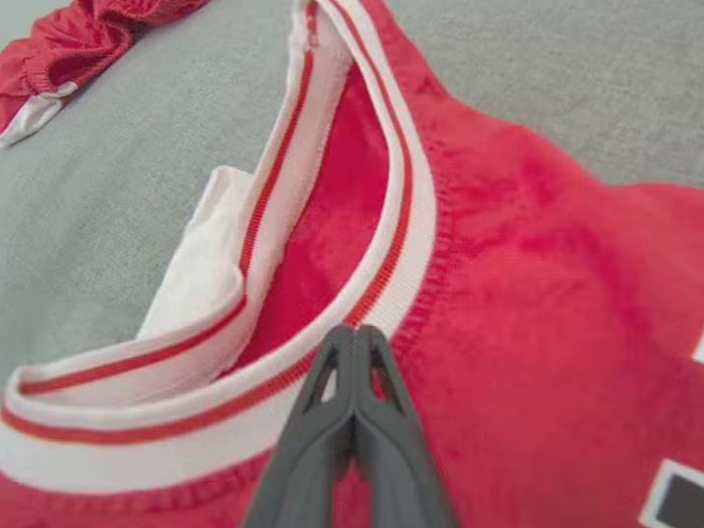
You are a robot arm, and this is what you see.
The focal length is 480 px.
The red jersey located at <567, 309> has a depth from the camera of 4.6 in.
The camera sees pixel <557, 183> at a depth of 5.2 in.
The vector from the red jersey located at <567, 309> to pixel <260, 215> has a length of 3.9 in.
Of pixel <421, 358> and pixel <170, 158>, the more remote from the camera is pixel <170, 158>.
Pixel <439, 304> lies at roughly 5.1 in from the camera.
